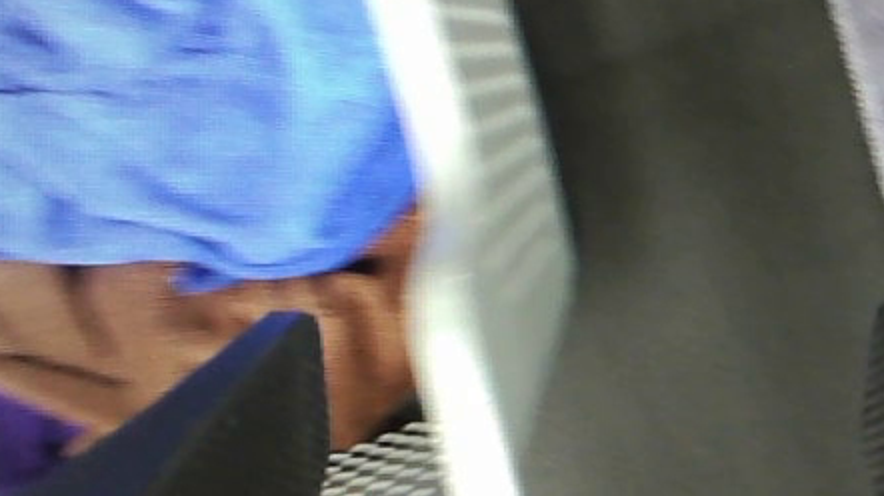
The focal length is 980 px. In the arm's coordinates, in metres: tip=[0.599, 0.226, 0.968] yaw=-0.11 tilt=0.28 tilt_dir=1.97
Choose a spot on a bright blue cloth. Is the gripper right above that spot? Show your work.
Bright blue cloth: pixel (171, 79)
Where the gripper would land: (670, 134)
Gap right in the picture ≈ -0.152 m
Gap up in the picture ≈ 0.020 m
Picture right, in the arm's axes = (cos(yaw), sin(yaw)) = (cos(-0.11), sin(-0.11)) = (0.994, -0.110)
Picture up, in the arm's axes = (-sin(yaw), cos(yaw)) = (0.110, 0.994)
Move = gap right * picture right + gap up * picture up = -0.152 * (0.994, -0.110) + 0.020 * (0.110, 0.994) = (-0.149, 0.037) m
Target = tip + move = (0.599, 0.226) + (-0.149, 0.037) = (0.450, 0.263) m
Length of the move = sqrt((-0.149)^2 + 0.037^2) = 0.154 m
Lined up (within 0.02 m)? 0.154 >= 0.02, so no
